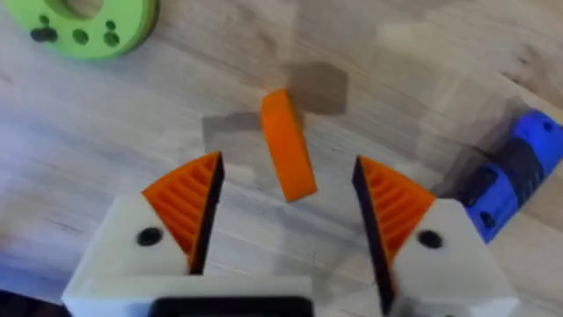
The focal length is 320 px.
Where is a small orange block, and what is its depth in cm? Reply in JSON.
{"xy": [280, 124], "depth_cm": 20.1}
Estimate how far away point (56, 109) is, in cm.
24.7
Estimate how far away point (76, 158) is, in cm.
26.6
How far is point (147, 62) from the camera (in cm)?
23.5
